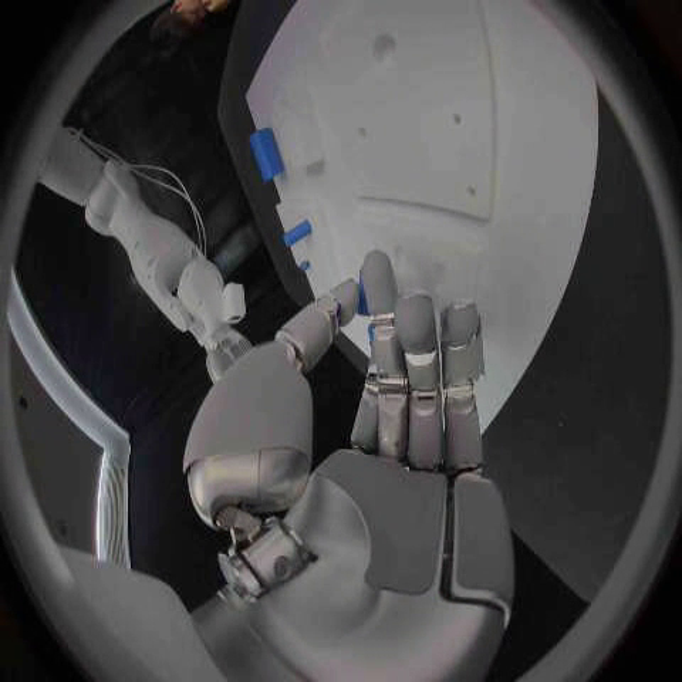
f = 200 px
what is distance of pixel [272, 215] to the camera 41.6 centimetres.
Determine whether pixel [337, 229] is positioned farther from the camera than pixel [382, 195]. Yes.
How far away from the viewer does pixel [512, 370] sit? 11.2 centimetres.
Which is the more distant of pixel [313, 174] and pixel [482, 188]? Pixel [313, 174].
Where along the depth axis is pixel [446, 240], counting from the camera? 10.6 centimetres.
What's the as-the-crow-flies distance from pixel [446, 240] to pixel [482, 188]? 3.6 centimetres.
